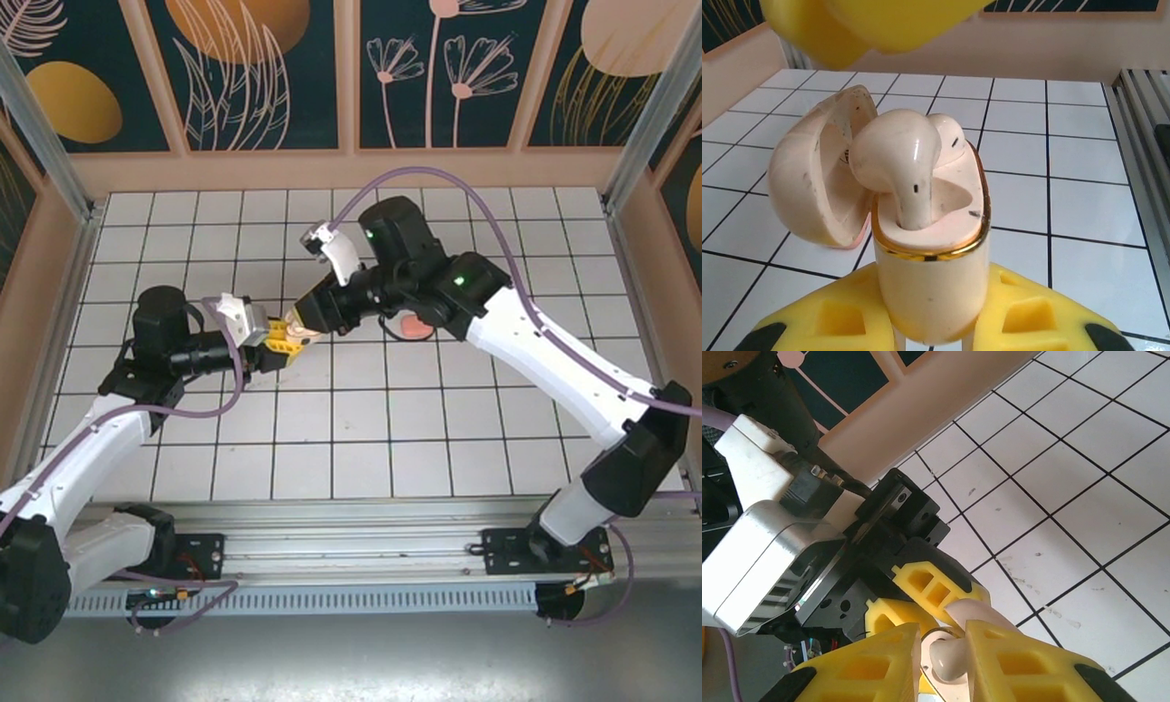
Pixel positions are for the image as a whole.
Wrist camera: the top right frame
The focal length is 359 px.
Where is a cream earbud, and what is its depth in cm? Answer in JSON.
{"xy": [897, 157], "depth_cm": 6.0}
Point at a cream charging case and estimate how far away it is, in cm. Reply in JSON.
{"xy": [929, 288], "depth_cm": 6.0}
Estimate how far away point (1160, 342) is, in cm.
30.1
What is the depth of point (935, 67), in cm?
80.8
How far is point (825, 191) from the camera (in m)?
0.07
